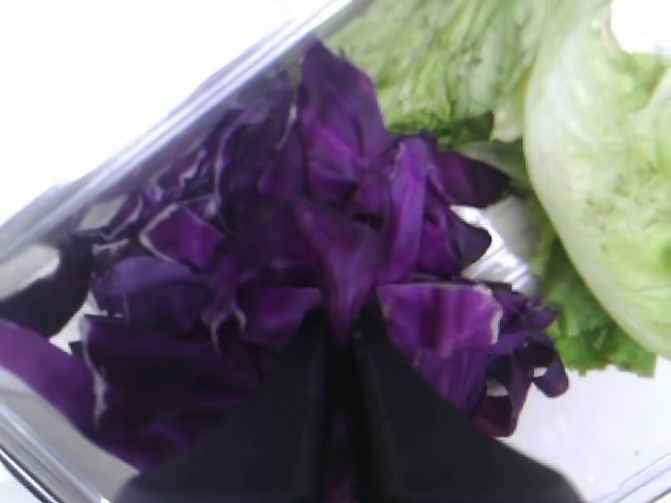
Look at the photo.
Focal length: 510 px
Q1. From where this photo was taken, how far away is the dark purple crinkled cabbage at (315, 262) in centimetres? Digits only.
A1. 11.9

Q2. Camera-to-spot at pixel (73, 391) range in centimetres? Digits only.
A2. 10.9

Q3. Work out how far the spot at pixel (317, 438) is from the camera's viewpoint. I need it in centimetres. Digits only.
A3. 6.8

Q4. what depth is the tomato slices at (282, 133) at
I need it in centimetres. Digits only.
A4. not in this picture

